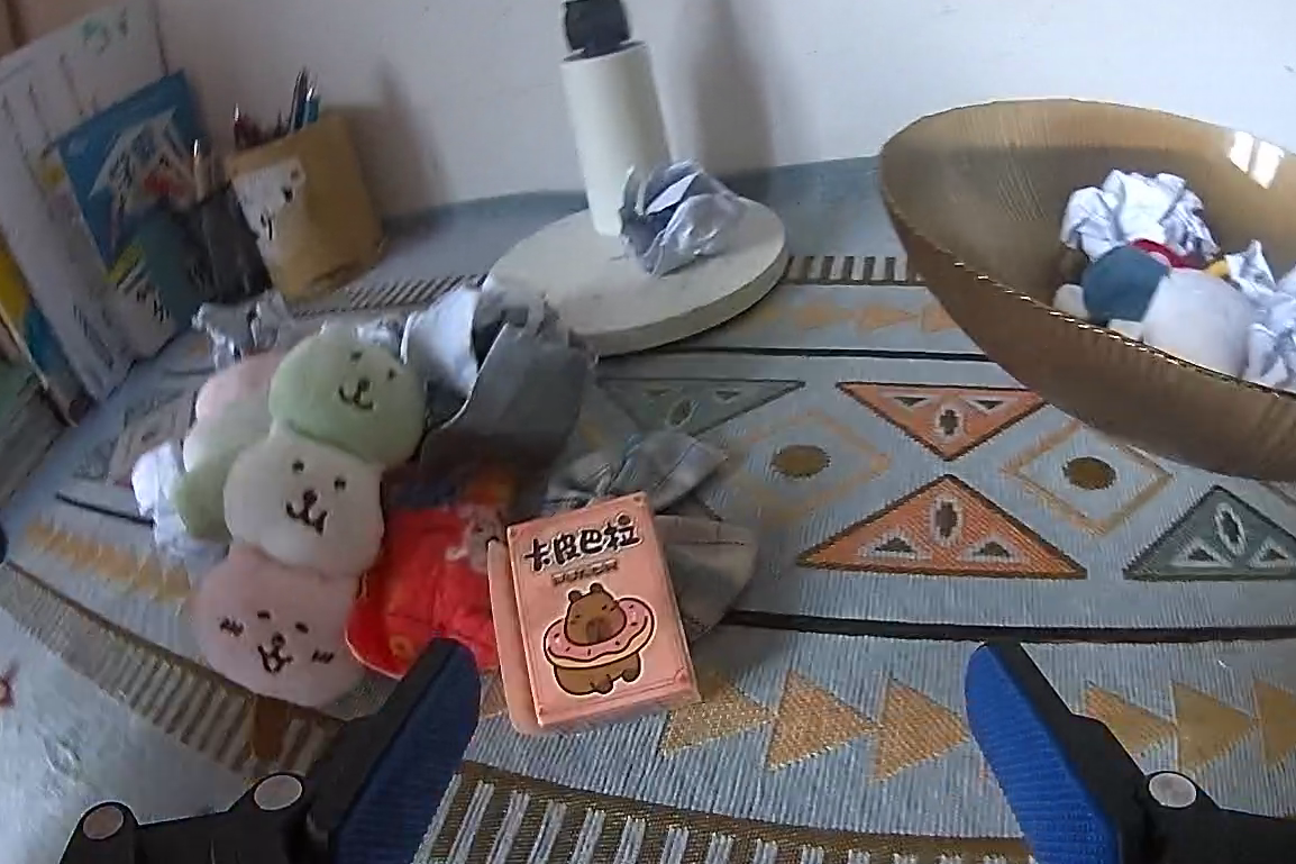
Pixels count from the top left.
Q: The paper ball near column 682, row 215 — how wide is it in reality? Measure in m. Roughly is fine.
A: 0.05 metres
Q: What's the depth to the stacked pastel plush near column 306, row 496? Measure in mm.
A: 167 millimetres
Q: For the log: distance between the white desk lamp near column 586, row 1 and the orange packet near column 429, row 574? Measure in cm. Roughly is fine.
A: 27 centimetres
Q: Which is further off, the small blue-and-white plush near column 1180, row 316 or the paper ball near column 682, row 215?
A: the paper ball
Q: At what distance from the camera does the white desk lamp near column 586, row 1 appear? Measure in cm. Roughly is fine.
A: 28 centimetres
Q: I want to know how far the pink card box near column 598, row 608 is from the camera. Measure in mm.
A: 167 millimetres
